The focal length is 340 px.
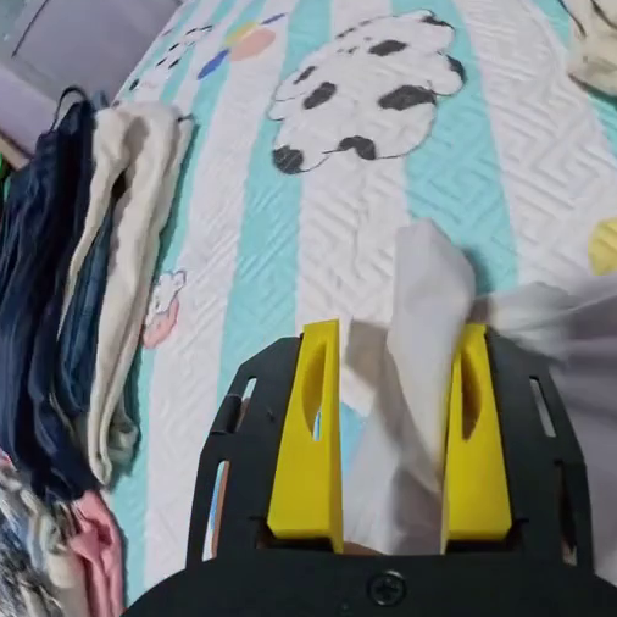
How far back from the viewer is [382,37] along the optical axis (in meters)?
0.326

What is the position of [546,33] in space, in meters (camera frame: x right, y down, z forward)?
(0.217, -0.290, 0.224)

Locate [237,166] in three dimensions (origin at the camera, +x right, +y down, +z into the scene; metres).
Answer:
(-0.085, -0.157, 0.371)

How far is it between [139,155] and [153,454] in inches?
14.04

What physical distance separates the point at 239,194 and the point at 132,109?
0.846ft

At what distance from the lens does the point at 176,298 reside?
0.361 m

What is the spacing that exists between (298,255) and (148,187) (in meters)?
0.238

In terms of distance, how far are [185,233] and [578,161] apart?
0.390 meters

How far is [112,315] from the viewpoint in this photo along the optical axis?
1.181 feet

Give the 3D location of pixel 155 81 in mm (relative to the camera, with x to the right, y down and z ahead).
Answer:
(-380, -509, 669)

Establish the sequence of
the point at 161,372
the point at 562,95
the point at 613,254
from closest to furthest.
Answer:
the point at 613,254
the point at 562,95
the point at 161,372

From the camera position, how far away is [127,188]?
40.7 centimetres

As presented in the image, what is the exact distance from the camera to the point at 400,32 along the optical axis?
1.032 ft

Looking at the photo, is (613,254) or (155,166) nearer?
(613,254)

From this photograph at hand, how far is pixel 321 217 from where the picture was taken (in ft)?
0.945

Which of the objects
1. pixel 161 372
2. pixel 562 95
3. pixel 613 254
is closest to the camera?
pixel 613 254

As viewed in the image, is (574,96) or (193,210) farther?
(193,210)

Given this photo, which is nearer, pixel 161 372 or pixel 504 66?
pixel 504 66

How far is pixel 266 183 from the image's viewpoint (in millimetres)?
336

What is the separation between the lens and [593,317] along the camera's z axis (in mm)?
153

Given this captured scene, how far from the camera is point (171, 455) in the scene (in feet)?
1.028

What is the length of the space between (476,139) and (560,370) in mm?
191

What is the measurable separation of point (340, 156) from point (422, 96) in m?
0.095
